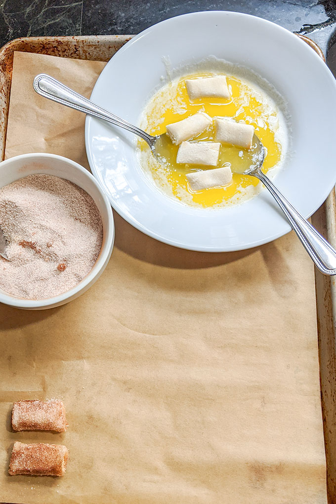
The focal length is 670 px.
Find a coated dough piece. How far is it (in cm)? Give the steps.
Pixel: (38, 459)
Endpoints: (10, 459), (67, 459)
Size in the image = 67 - 10 = 57 px
True size ≈ 5.0 cm
Depth = focal length × true size / size in the image = 670 × 5.0 / 57 = 58.8 cm
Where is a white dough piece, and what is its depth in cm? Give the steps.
Pixel: (209, 178)
Endpoints: (189, 182), (231, 174)
Size in the image = √((231 - 189)² + (182 - 174)²) = 43 px
True size ≈ 4.2 cm
Depth = focal length × true size / size in the image = 670 × 4.2 / 43 = 65.4 cm
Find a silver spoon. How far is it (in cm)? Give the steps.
Pixel: (93, 110)
Endpoints: (33, 79), (165, 147)
Size in the image = √((165 - 33)² + (147 - 79)²) = 148 px
True size ≈ 14.0 cm
Depth = focal length × true size / size in the image = 670 × 14.0 / 148 = 63.4 cm
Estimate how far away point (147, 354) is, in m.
0.621
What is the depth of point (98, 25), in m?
0.729
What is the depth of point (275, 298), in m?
0.632
